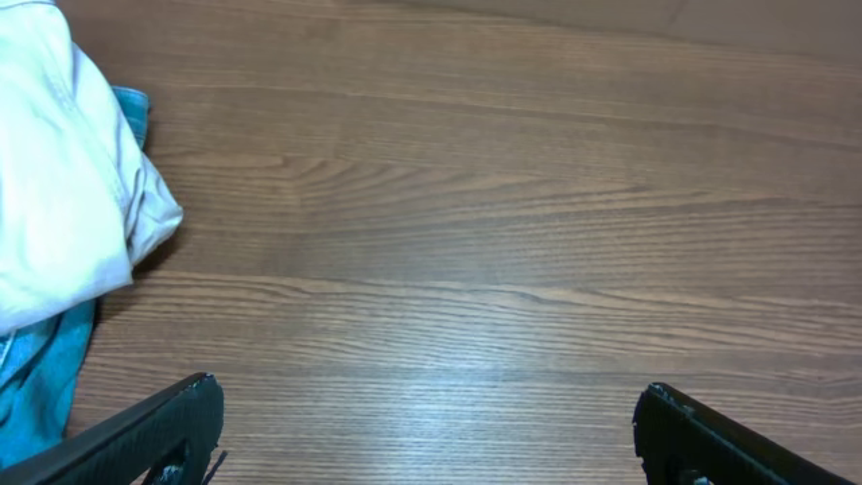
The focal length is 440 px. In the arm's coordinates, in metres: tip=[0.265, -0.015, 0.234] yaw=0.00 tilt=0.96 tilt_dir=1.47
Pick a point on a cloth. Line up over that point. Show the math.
Cloth: at (90, 210)
Where the gripper would land: (379, 454)
Gap right in the picture ≈ -0.198 m
Gap up in the picture ≈ 0.134 m
Picture right, in the arm's axes = (cos(yaw), sin(yaw)) = (cos(0.00), sin(0.00)) = (1.000, 0.000)
Picture up, in the arm's axes = (-sin(yaw), cos(yaw)) = (0.000, 1.000)
Move = gap right × picture right + gap up × picture up = -0.198 × (1.000, 0.000) + 0.134 × (0.000, 1.000) = (-0.198, 0.134) m
Target = tip + move = (0.265, -0.015) + (-0.198, 0.134) = (0.067, 0.119) m
Distance to move = √((-0.198)² + 0.134²) = 0.239 m
Lined up already (within 0.02 m)? 0.239 ≥ 0.02, so no
